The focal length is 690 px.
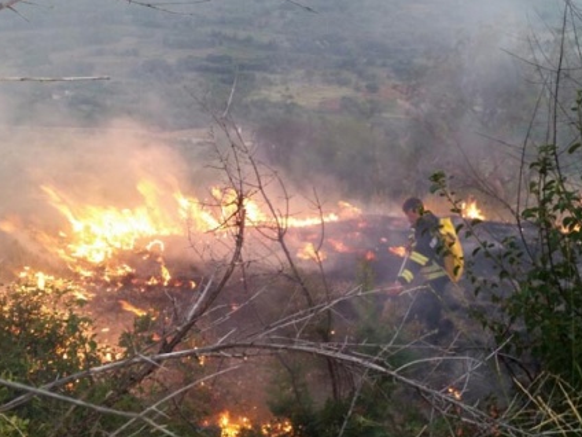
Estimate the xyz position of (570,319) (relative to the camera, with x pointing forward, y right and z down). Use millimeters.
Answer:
(3516, 1471, 532)

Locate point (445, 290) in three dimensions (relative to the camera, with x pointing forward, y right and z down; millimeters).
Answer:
(8868, 2023, 945)

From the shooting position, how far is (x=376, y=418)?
4155 millimetres

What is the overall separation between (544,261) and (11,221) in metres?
10.6

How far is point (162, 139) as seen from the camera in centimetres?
1955

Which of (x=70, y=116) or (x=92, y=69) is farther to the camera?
(x=92, y=69)

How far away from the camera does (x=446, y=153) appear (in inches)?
724

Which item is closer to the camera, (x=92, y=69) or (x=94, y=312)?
(x=94, y=312)

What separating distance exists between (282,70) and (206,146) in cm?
1078

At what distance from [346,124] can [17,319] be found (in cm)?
1576

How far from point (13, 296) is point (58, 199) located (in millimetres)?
7663

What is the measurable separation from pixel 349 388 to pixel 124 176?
11103 mm

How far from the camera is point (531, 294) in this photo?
3.66m

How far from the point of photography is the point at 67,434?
7.70ft

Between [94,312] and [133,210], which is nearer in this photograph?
[94,312]

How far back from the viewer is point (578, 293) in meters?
3.61

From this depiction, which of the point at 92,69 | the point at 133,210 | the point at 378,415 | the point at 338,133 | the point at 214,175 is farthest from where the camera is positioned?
the point at 92,69

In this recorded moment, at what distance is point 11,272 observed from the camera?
10.8 m

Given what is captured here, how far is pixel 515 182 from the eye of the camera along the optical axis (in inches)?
664

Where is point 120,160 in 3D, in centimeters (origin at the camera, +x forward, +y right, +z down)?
(1641, -398, -136)

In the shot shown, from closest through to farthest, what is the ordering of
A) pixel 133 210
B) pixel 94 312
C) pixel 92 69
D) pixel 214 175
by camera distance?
pixel 94 312 < pixel 133 210 < pixel 214 175 < pixel 92 69

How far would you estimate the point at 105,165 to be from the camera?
52.5ft

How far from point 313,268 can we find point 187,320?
7162mm
